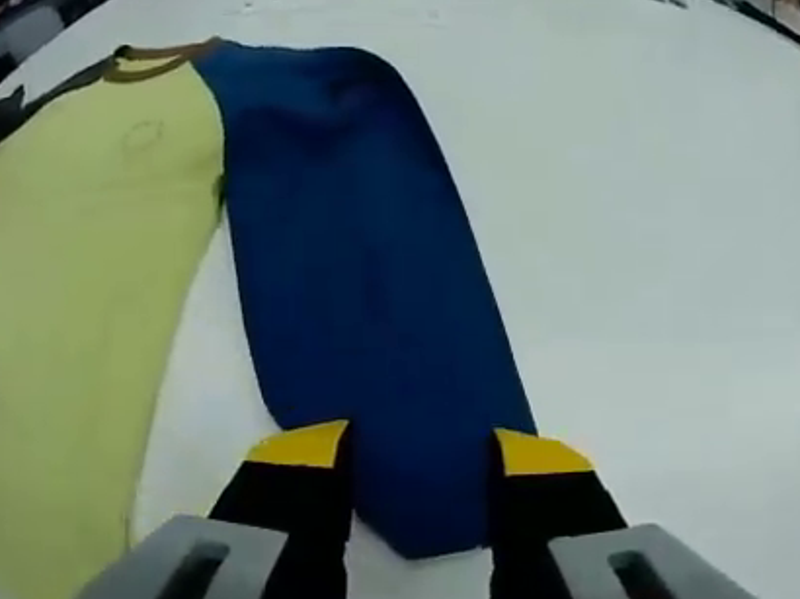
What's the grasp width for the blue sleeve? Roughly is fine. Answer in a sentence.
It's about 102mm across.
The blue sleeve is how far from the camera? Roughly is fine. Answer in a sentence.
That's 172mm.
